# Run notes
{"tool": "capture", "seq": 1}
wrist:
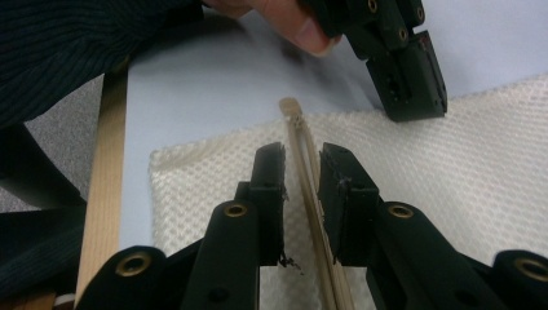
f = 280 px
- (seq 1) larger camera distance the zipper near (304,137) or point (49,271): Point (49,271)
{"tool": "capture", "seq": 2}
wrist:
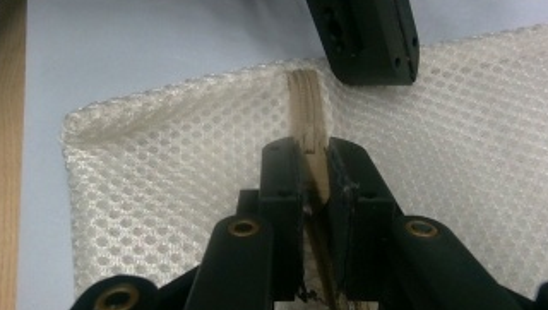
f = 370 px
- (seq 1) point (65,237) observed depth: 23.0 cm
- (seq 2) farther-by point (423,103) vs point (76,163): 2.3 cm
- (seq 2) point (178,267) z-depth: 9.2 cm
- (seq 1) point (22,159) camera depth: 25.3 cm
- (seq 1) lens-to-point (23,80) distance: 14.5 cm
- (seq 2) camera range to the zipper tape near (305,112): 11.2 cm
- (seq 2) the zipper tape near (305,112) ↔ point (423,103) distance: 4.6 cm
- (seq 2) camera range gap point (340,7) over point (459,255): 4.2 cm
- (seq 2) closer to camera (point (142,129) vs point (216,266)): Point (216,266)
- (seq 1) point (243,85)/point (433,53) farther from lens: Point (243,85)
